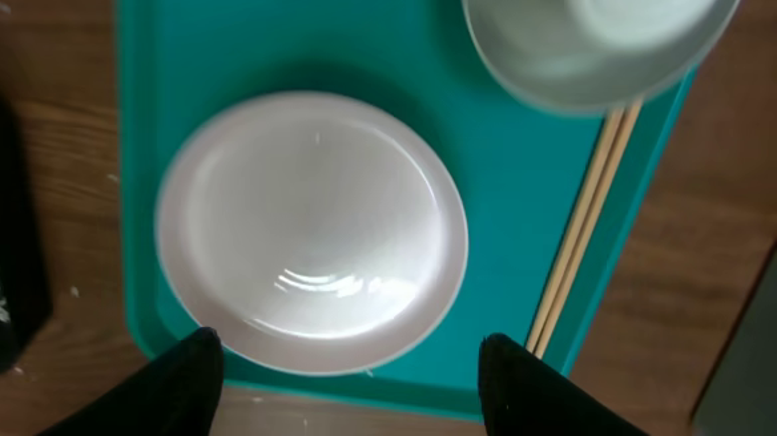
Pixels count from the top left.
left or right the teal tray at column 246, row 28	left
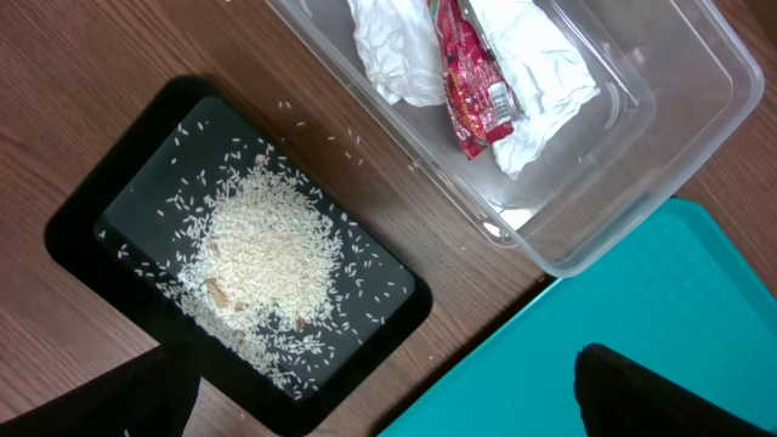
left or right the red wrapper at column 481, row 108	right
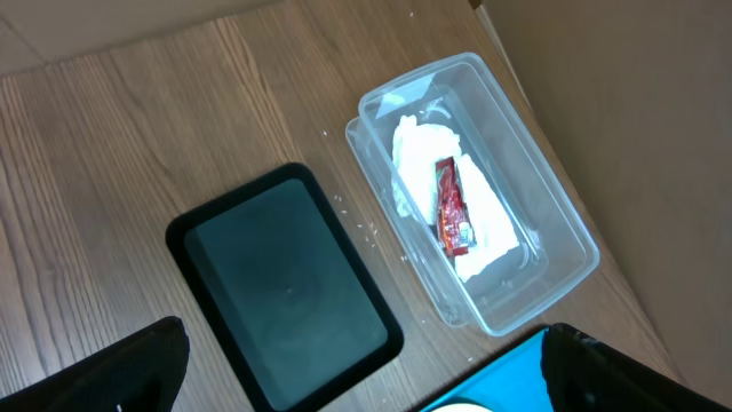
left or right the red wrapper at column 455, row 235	right
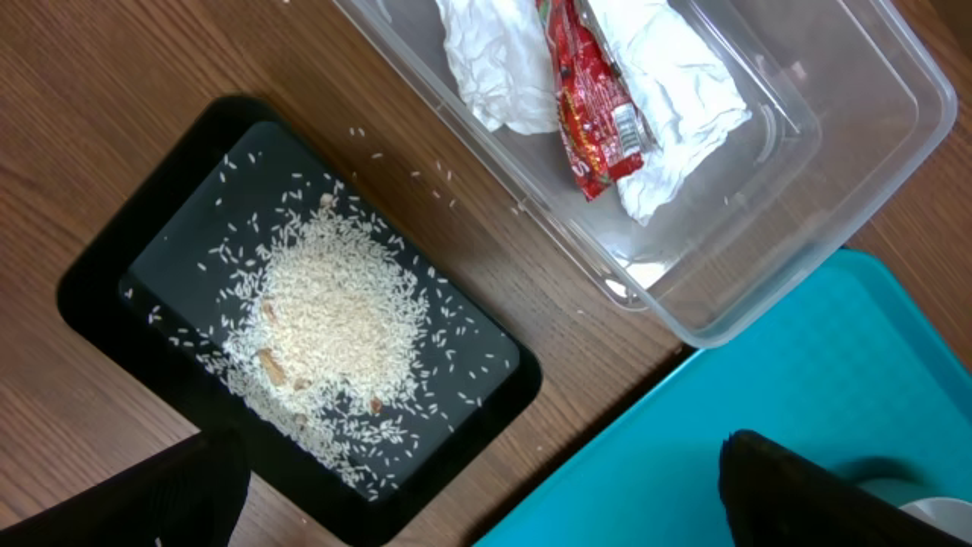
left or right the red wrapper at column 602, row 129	right
